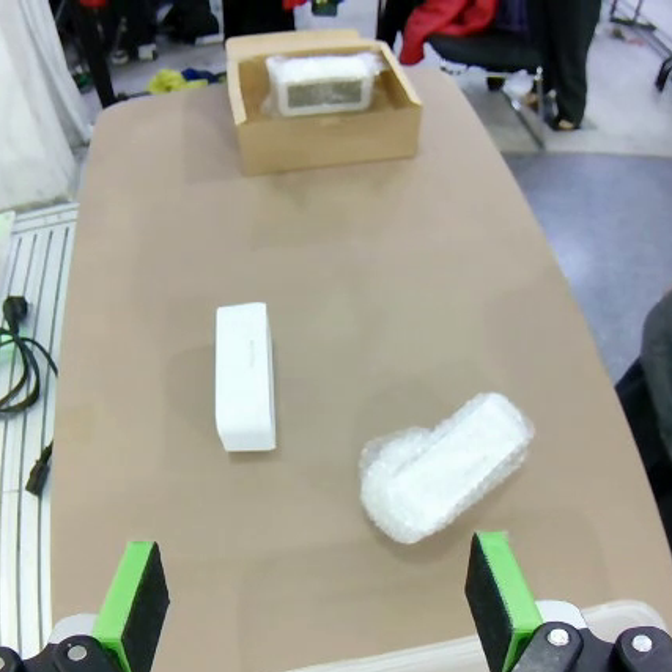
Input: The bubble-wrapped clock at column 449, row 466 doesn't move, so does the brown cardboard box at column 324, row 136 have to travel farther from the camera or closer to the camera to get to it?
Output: closer
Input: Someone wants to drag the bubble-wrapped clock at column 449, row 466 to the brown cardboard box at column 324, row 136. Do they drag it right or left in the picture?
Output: left
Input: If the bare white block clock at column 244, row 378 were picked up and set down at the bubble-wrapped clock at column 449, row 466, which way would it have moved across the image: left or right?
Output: right
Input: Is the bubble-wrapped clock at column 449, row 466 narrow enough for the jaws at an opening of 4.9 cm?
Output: no
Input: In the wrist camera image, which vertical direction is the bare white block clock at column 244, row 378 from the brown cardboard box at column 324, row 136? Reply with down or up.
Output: down
